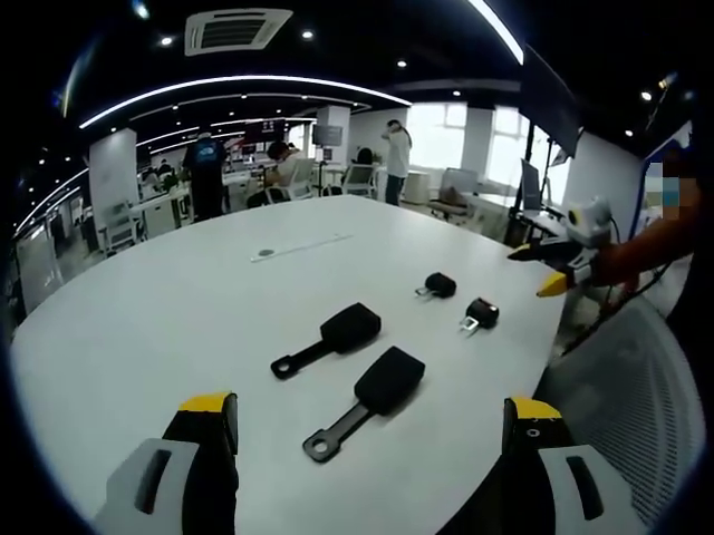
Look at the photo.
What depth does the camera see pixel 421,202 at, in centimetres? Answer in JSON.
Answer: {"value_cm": 402.6}
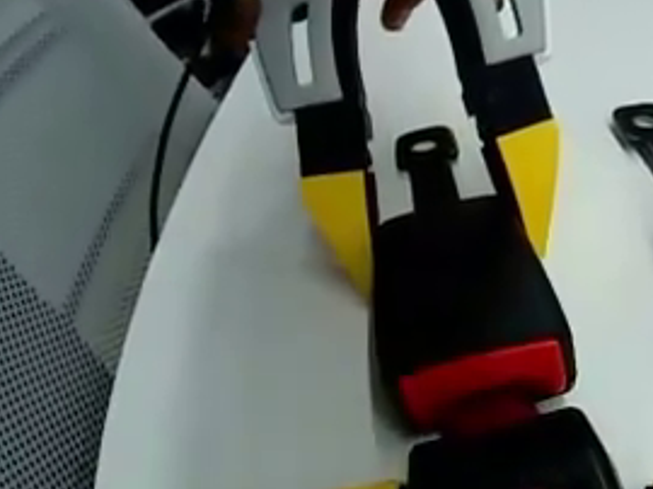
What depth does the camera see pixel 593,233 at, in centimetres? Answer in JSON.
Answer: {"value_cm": 16.7}
